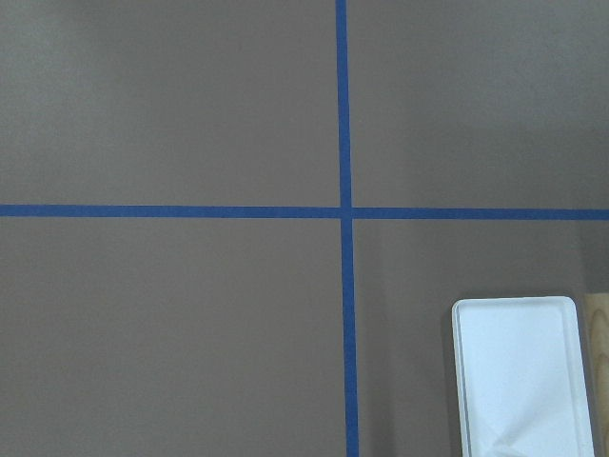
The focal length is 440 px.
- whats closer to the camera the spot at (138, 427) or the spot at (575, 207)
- the spot at (138, 427)
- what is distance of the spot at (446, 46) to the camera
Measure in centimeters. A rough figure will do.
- 42 cm
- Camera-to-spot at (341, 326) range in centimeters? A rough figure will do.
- 37 cm
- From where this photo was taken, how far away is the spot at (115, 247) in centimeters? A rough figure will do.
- 36 cm
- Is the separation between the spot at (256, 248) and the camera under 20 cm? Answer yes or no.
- no
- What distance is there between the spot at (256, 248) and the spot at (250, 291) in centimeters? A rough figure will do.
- 4 cm
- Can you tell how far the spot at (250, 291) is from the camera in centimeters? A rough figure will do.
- 36 cm
